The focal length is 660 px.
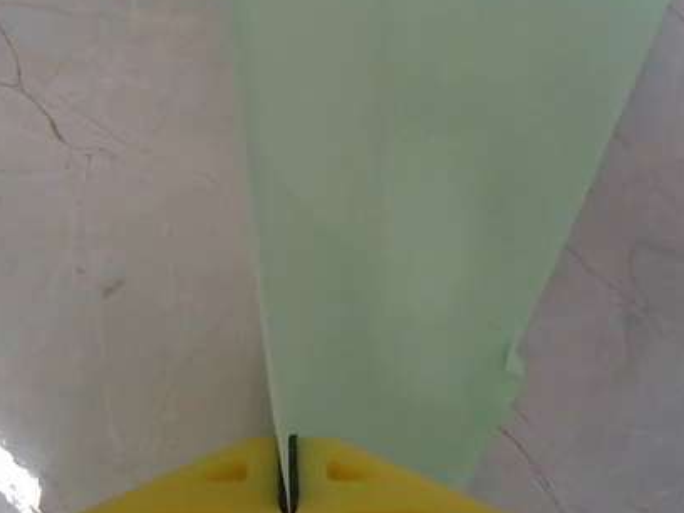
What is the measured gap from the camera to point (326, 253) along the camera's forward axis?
0.117 metres

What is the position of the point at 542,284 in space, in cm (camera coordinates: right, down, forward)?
(3.7, 0.5, 12.6)

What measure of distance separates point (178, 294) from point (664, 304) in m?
0.091

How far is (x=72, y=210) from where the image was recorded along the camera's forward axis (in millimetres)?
107

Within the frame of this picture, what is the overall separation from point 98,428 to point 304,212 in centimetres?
5.1

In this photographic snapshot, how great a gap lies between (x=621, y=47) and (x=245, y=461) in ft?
0.336

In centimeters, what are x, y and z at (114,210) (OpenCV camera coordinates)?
(-3.9, -0.8, 10.9)

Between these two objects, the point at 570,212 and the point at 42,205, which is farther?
the point at 570,212

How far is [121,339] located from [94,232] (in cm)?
1.9

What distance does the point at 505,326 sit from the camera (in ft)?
0.407

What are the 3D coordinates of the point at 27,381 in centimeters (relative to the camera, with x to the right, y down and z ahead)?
(-5.3, 2.1, 10.6)

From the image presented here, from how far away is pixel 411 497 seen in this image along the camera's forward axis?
0.241ft

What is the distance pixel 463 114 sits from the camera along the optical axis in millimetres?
121

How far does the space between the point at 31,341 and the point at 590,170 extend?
105 mm

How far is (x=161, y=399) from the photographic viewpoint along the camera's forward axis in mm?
111

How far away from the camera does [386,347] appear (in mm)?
119

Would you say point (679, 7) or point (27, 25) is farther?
point (679, 7)

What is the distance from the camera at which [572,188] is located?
0.126m

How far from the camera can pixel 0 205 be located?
0.105 metres

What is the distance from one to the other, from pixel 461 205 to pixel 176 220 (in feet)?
0.168
